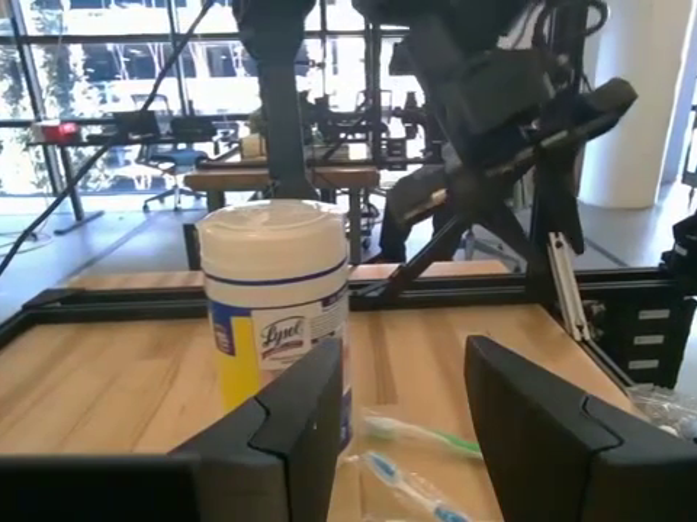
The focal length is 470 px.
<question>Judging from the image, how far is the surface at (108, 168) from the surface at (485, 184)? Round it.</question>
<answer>501 centimetres</answer>
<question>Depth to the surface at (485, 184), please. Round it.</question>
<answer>34 centimetres</answer>
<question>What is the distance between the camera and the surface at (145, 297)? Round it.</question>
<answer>71 centimetres</answer>
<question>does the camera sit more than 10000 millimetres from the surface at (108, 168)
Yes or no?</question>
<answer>No</answer>
